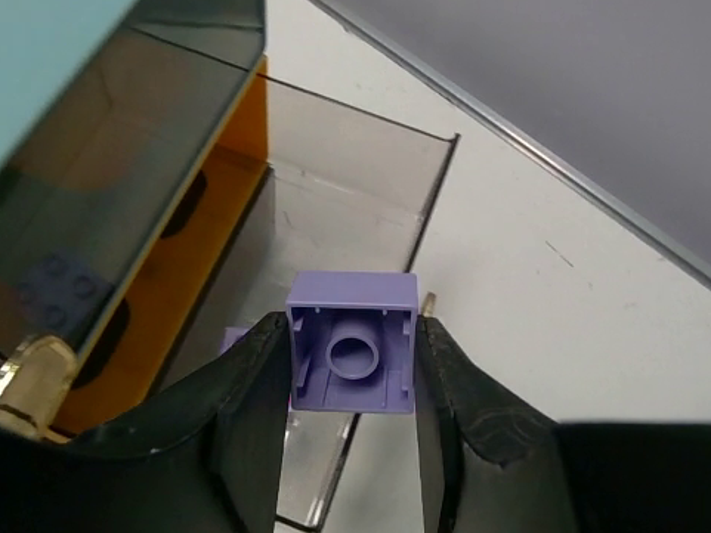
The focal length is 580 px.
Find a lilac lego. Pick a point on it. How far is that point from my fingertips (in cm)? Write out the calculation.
Where the fingertips would meet: at (353, 329), depth: about 14.9 cm
Lilac lego: at (351, 318), depth: about 14.3 cm
Ahead = object depth - fingertip depth = 14.3 - 14.9 = -0.6 cm
Right of the fingertips: about 0.0 cm
Down from the fingertips: about -0.3 cm
Straight-line distance = sqrt(ahead^2 + right^2 + down^2) = sqrt((-0.6)^2 + 0.0^2 + (-0.3)^2) = 0.7 cm
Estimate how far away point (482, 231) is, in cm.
40.0
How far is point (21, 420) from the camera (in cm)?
12.6
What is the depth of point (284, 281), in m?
0.362
